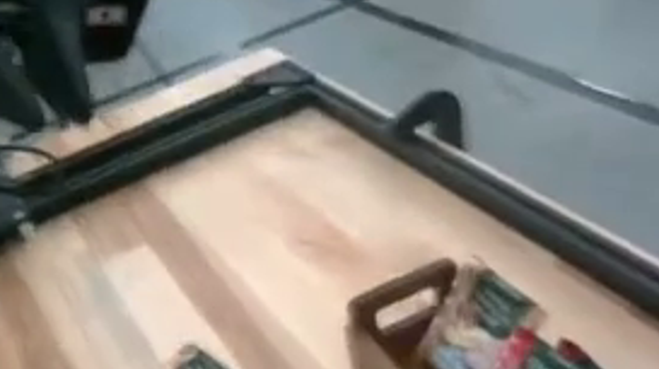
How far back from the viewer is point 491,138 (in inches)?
96.47

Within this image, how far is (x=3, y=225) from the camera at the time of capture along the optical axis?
2.223 feet

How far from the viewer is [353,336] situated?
467 millimetres

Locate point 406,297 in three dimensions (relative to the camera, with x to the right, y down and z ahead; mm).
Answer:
(48, 72, 499)

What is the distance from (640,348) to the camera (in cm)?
47.9

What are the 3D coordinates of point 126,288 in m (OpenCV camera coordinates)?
(-0.161, 0.082, 0.605)

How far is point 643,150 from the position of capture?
223.5cm

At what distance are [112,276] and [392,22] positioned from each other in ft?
9.634

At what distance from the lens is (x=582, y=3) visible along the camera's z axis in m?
3.152

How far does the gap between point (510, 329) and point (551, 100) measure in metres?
2.281

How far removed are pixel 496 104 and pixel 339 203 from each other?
2.067 metres

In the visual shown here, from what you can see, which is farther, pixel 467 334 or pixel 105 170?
pixel 105 170

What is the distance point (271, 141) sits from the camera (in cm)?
77.3

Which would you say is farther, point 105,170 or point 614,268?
point 105,170

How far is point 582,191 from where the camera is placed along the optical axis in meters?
2.118

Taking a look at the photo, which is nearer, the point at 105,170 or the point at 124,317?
the point at 124,317

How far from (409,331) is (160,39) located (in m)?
3.436

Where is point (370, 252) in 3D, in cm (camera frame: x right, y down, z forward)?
(3.0, 5.2, 59.9)

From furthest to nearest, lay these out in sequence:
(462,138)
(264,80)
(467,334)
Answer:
(264,80), (462,138), (467,334)

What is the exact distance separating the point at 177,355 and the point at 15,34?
0.255 m

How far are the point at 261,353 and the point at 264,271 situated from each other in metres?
0.093

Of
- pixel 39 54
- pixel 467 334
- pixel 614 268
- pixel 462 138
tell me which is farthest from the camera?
pixel 462 138

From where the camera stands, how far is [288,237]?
24.86 inches
